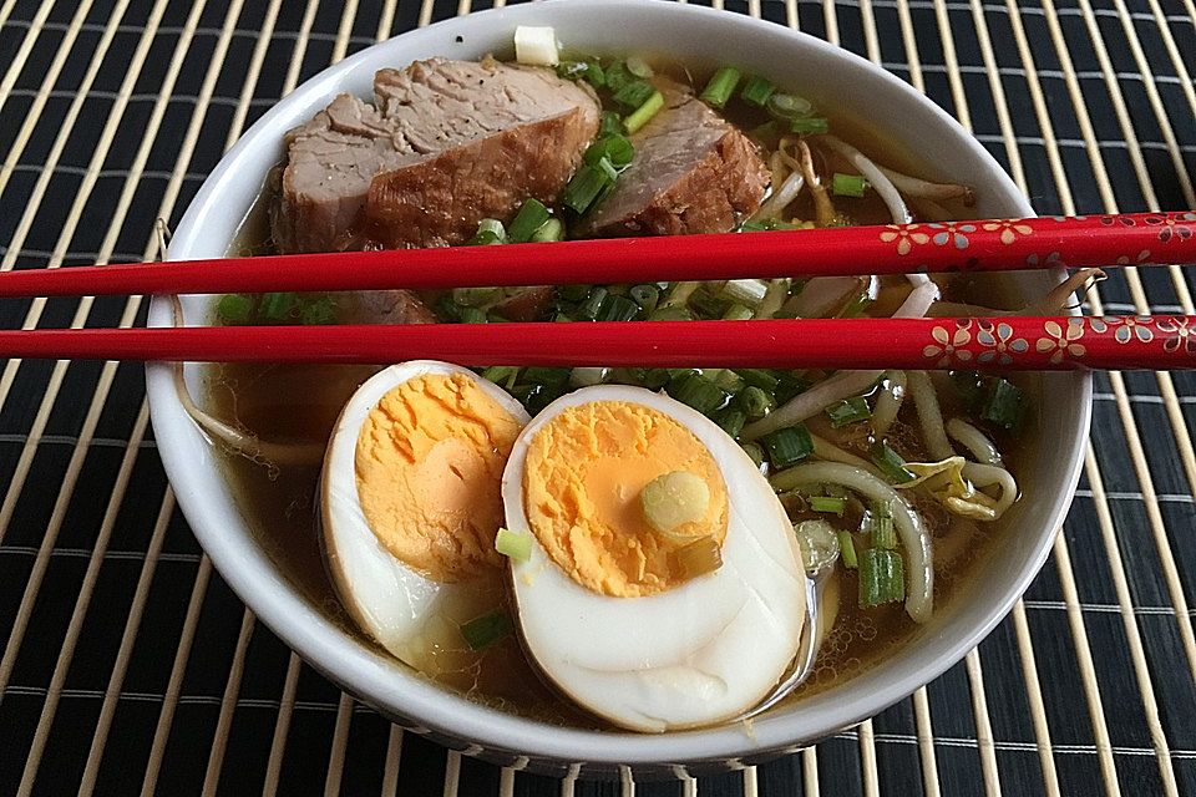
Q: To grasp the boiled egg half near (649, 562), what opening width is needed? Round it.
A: Something like 4 centimeters.
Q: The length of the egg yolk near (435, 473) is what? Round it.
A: around 3 centimeters
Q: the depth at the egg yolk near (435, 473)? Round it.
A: The camera is 23 centimeters from the egg yolk near (435, 473).
